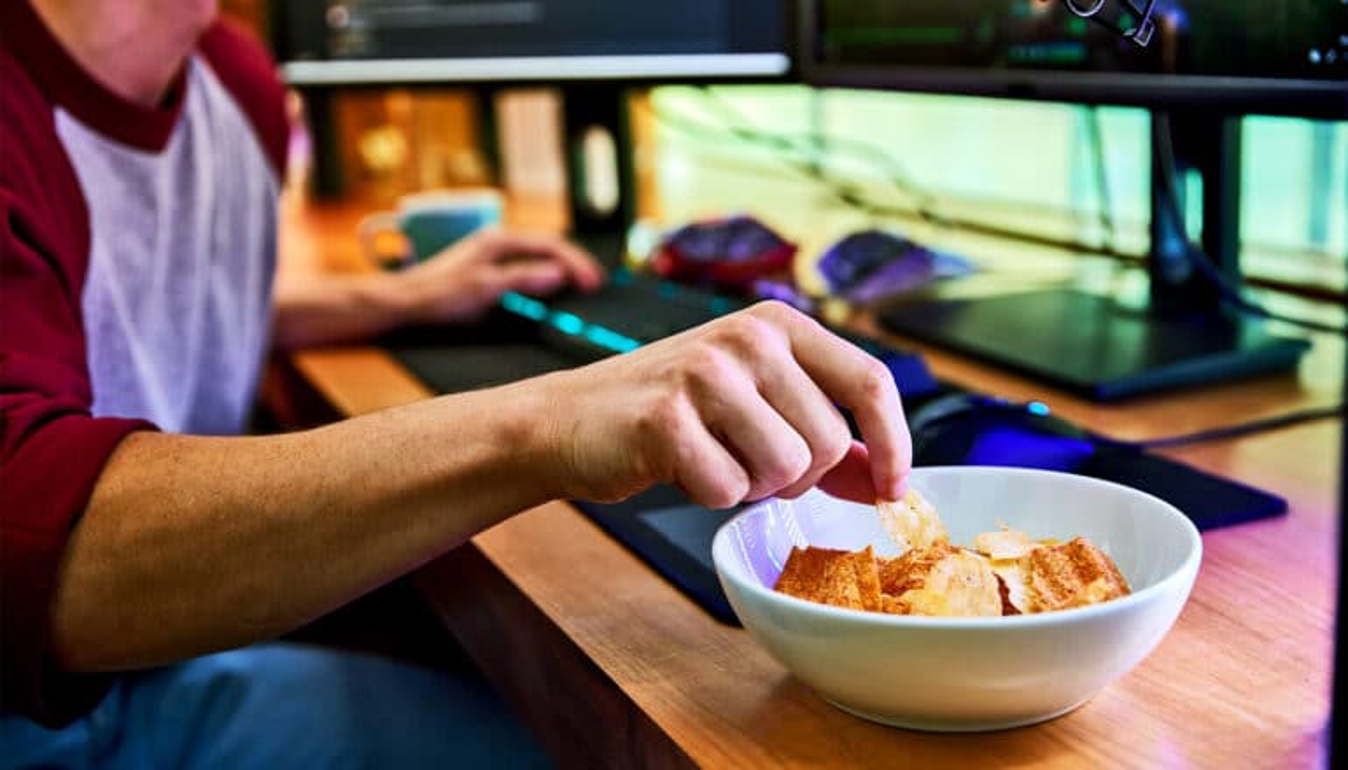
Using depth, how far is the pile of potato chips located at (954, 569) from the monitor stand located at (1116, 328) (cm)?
49.1
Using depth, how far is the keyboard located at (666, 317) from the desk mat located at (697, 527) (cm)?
32.3
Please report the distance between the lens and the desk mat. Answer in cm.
110.1
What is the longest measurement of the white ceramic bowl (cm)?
18.4
